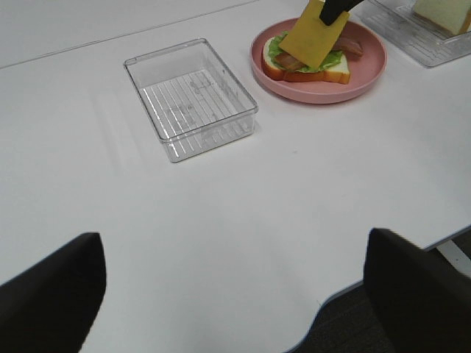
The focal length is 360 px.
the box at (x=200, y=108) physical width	13.7 centimeters
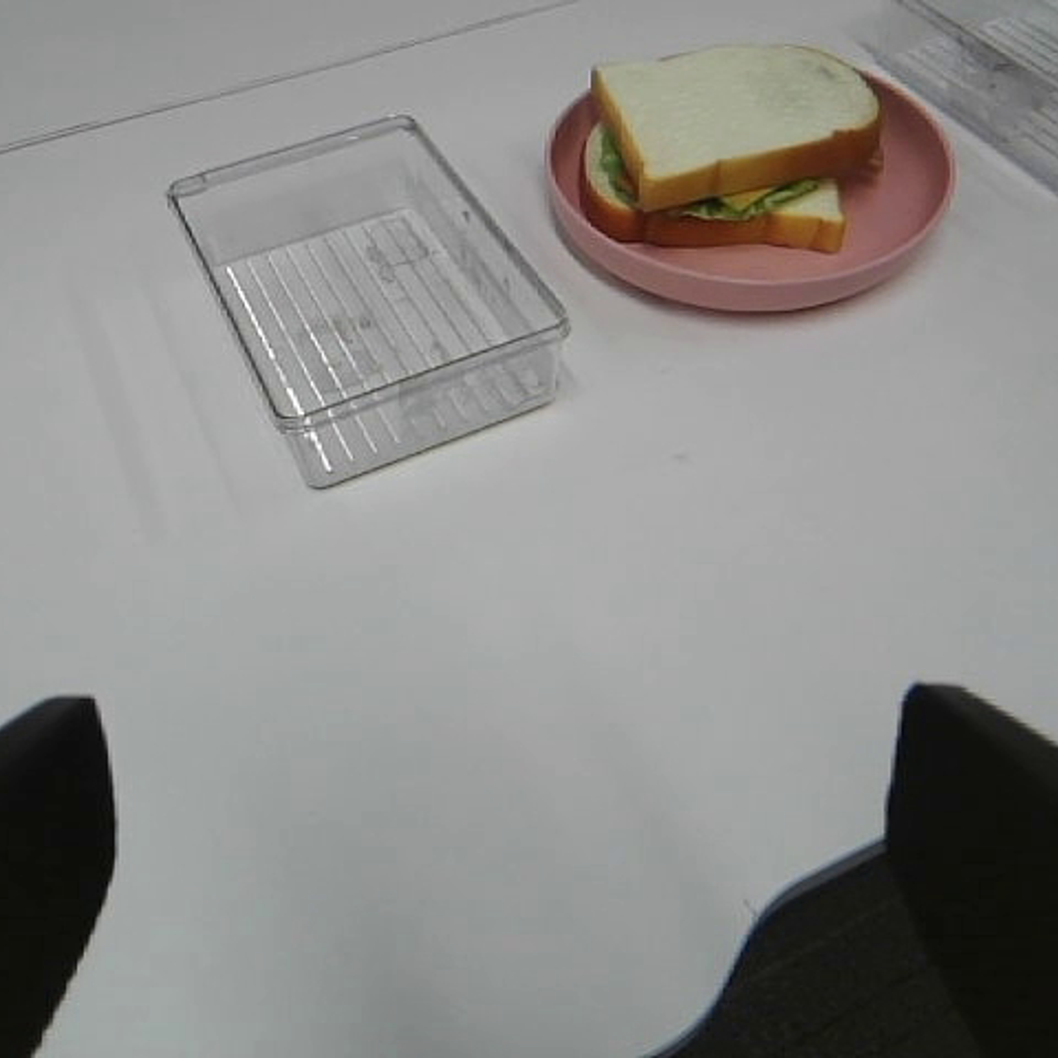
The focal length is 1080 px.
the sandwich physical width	14.9 centimeters
